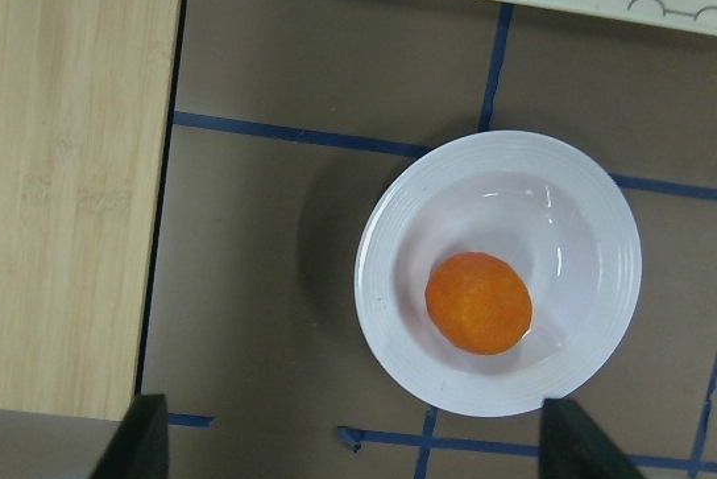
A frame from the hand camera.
Query: Current distance from fingertips to the orange? A rough figure will do. Spell it out.
Result: eleven inches
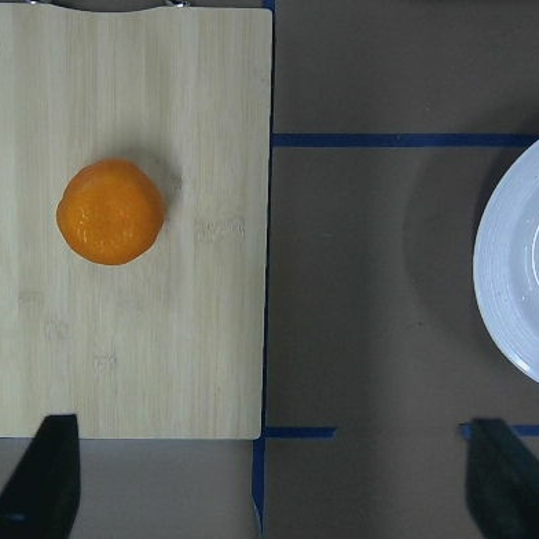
Query: Current distance from fingertips to the orange? A rough figure will do. Spell it out.
Result: eleven inches
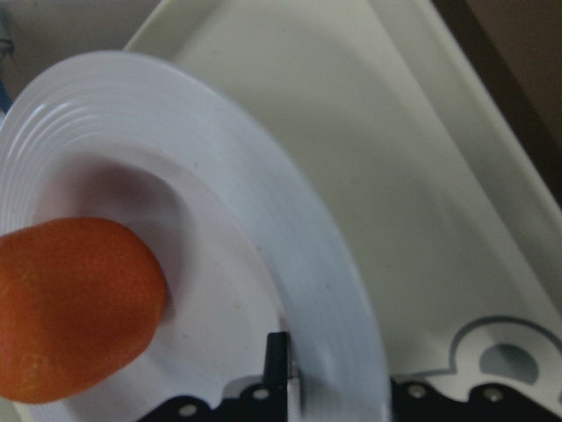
Query: Current distance from fingertips to the orange? A rough figure will do. Spell it out.
Result: four inches
